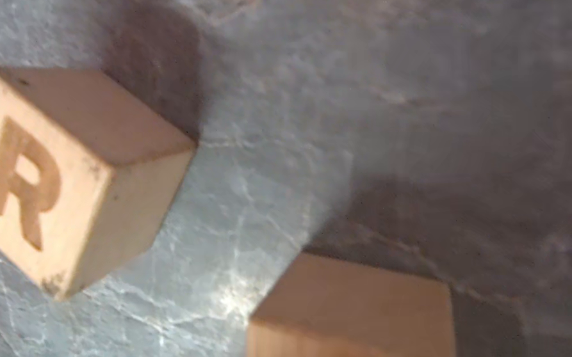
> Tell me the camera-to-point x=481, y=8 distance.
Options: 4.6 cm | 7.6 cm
7.6 cm
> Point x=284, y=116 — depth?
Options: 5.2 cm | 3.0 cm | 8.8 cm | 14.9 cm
8.8 cm
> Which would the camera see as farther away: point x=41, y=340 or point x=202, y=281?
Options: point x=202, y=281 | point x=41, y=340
point x=41, y=340
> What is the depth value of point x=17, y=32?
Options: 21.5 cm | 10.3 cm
10.3 cm
